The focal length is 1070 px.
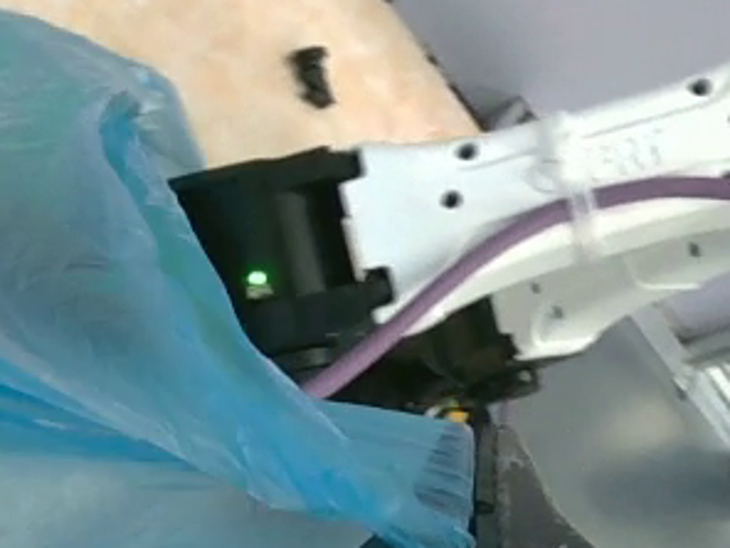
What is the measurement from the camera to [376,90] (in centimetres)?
82.4

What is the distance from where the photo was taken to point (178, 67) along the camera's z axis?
2.303 ft

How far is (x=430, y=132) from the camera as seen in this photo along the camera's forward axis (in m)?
0.85

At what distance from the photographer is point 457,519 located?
110mm

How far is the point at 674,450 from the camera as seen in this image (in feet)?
3.07

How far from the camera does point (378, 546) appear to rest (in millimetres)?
104

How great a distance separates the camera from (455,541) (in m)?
0.10

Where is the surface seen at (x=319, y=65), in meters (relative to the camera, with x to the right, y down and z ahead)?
(-0.030, -0.147, 0.769)

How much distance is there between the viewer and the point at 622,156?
0.36 meters

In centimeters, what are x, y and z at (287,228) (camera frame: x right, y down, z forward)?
(-2.6, -1.5, 37.5)

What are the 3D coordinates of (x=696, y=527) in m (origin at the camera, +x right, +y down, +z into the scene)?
(0.297, 0.227, 0.921)

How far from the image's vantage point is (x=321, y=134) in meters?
0.77

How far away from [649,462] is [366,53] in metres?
0.42
